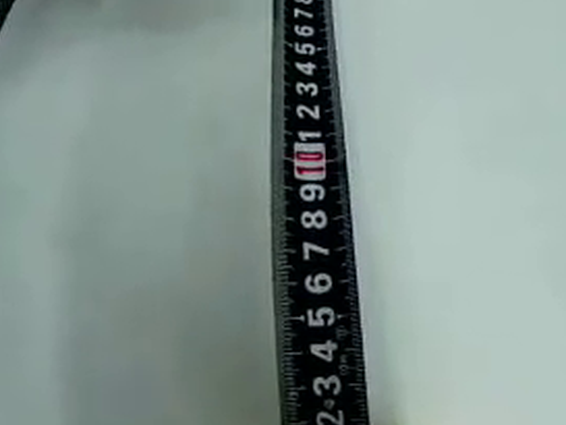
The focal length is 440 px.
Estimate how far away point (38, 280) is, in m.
0.14
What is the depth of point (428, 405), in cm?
12.7
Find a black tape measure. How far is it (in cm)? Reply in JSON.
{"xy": [322, 370], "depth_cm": 11.0}
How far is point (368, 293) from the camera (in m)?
0.14
